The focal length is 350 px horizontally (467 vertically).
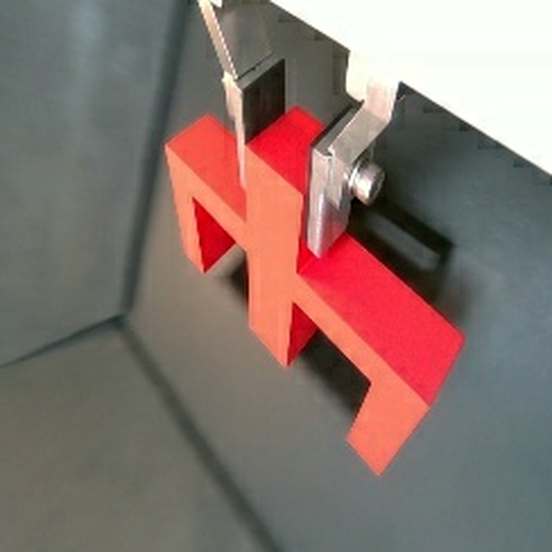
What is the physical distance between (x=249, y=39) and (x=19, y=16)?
284mm

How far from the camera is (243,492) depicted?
0.311 metres

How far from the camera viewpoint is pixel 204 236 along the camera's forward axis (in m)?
0.214

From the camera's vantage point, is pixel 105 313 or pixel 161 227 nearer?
pixel 161 227

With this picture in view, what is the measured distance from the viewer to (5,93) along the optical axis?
0.310 metres

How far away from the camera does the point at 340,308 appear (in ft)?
0.470

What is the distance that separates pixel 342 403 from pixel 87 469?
27.6cm

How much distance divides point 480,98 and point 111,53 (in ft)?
1.061

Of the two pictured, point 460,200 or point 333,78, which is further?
point 333,78

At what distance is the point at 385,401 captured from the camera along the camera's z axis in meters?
0.143

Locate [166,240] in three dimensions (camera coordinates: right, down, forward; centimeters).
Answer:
(-10.8, -2.6, 34.5)

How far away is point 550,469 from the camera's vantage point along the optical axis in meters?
0.177

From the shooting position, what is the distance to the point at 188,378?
13.51 inches

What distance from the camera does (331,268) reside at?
152 mm

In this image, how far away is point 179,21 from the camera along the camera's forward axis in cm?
30.7

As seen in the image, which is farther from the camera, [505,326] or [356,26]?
[505,326]

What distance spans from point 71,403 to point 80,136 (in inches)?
8.22

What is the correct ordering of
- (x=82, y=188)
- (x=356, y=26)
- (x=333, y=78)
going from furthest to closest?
1. (x=82, y=188)
2. (x=333, y=78)
3. (x=356, y=26)

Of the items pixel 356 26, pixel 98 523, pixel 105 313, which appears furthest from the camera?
pixel 105 313

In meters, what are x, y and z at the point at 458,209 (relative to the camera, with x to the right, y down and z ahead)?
(0.099, -0.027, 0.192)

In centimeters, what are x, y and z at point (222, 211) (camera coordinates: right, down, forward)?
(-2.6, -2.4, 17.3)

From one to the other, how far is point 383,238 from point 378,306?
0.035 meters
